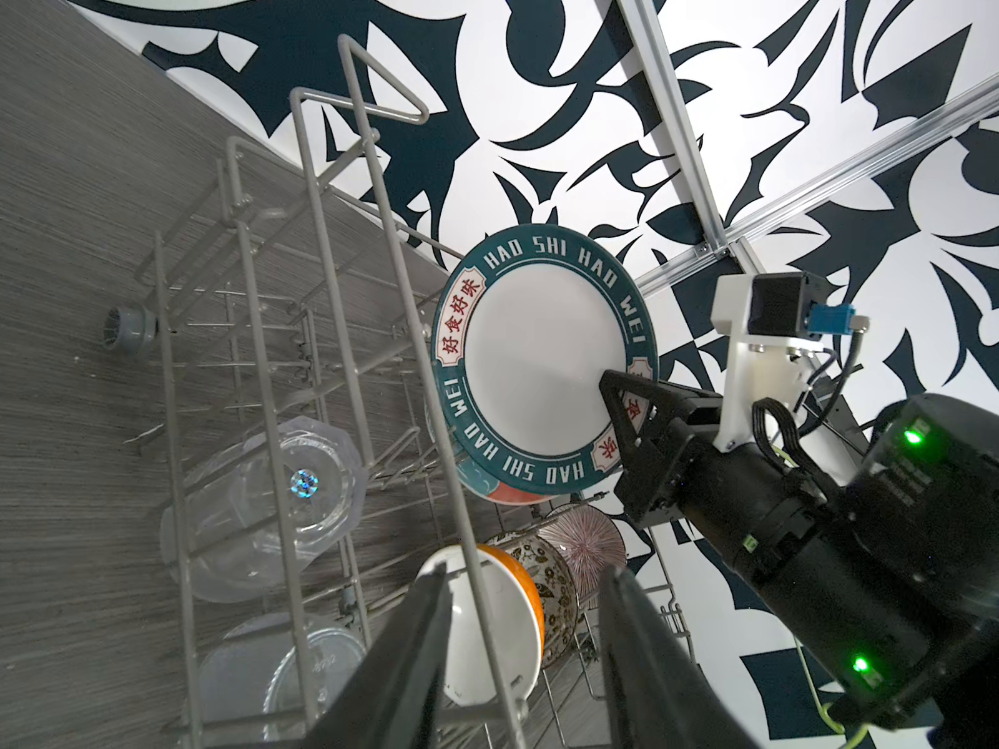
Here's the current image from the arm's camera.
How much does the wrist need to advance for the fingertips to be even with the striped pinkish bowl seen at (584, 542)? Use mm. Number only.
275
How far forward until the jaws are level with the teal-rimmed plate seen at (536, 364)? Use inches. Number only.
9.7
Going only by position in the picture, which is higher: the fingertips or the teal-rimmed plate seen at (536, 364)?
the teal-rimmed plate seen at (536, 364)
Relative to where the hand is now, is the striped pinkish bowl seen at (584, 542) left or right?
right
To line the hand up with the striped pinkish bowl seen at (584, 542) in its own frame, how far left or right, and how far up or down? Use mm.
right 76, then down 299
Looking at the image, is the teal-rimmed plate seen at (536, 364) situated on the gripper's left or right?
right
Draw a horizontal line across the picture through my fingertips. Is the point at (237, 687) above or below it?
below
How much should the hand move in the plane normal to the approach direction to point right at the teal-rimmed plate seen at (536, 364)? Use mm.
right 16, then down 71
